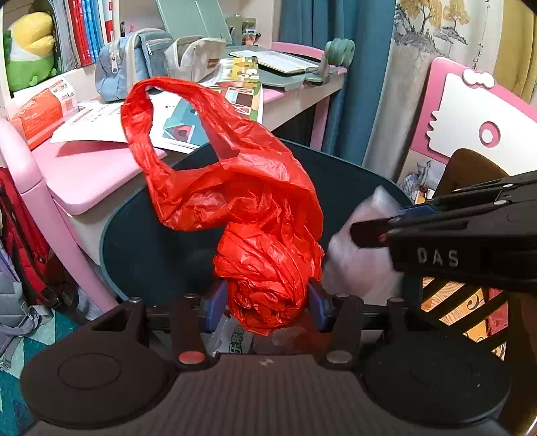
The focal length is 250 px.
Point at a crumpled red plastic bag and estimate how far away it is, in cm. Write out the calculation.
Position in the image: (242, 208)
Edge pixels: (179, 230), (287, 148)
Apparent span = sqrt((287 - 179)^2 + (230 - 148)^2) = 136 px
True span: about 8.6 cm
Distance = focal length * true span / apparent span = 250 * 8.6 / 136 = 15.8 cm
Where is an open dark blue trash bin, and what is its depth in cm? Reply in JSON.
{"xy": [148, 241], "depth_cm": 20.4}
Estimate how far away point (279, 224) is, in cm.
15.0
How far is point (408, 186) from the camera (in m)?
0.91
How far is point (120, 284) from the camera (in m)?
0.14
